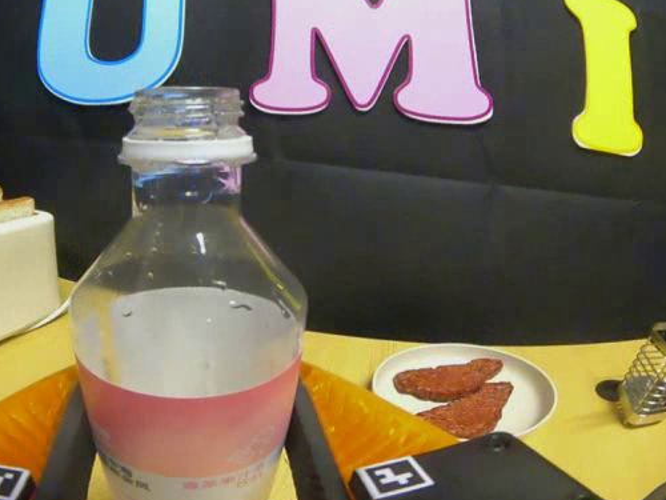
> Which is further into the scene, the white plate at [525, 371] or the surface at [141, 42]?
the surface at [141, 42]
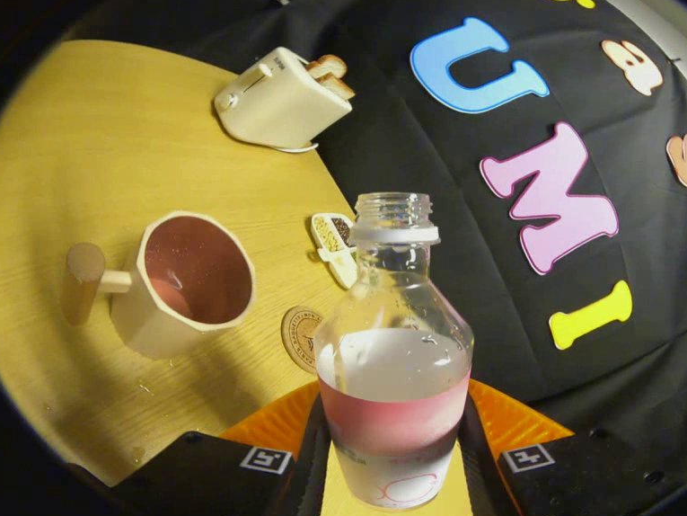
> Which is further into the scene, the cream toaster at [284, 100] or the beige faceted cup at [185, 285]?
the cream toaster
